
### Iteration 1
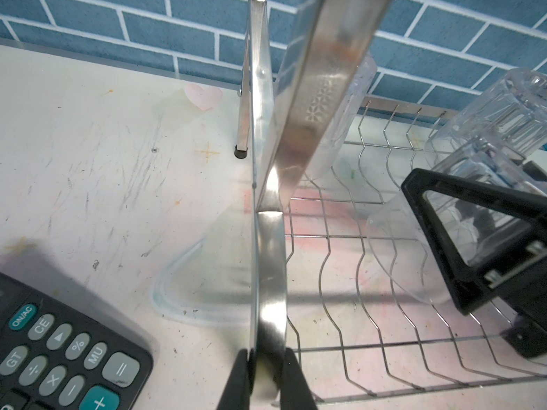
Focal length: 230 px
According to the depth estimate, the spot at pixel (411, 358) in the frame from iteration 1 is 23 centimetres from the camera.
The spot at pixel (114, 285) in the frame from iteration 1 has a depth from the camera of 20 centimetres.

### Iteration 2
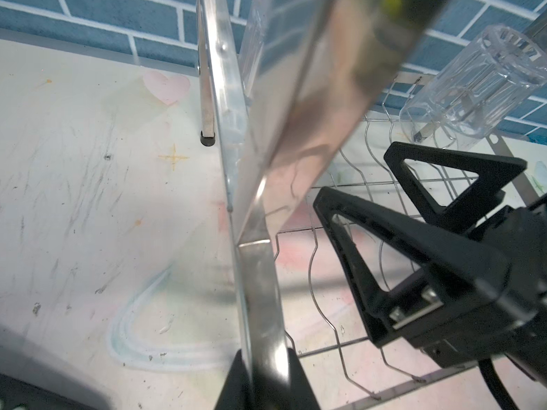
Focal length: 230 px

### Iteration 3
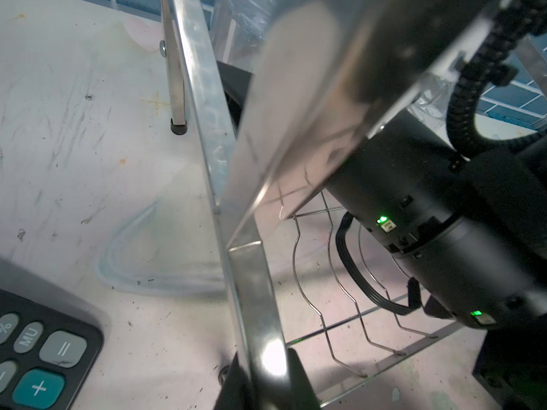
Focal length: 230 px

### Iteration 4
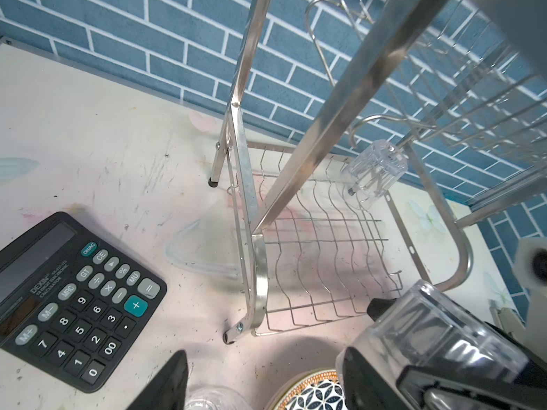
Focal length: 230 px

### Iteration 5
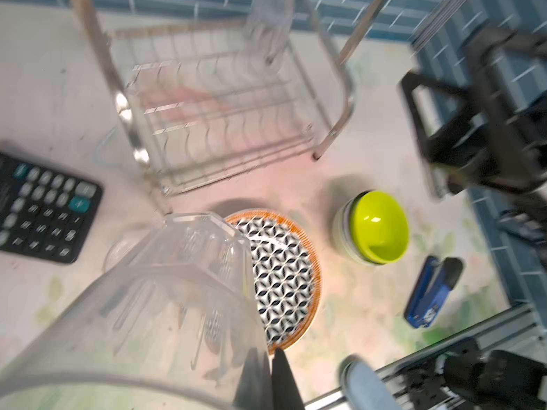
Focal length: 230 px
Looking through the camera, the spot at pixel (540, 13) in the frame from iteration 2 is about 31 centimetres away.
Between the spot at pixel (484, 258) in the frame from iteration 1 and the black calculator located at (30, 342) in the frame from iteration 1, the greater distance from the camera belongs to the black calculator located at (30, 342) in the frame from iteration 1.
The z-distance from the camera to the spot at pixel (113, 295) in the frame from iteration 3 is 17 centimetres.
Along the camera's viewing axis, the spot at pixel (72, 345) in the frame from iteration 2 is 16 centimetres out.
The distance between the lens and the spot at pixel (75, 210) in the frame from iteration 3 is 19 centimetres.
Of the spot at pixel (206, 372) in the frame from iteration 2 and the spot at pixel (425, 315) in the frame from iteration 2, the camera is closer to the spot at pixel (425, 315) in the frame from iteration 2.
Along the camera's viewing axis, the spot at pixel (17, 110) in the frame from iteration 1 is 26 centimetres out.
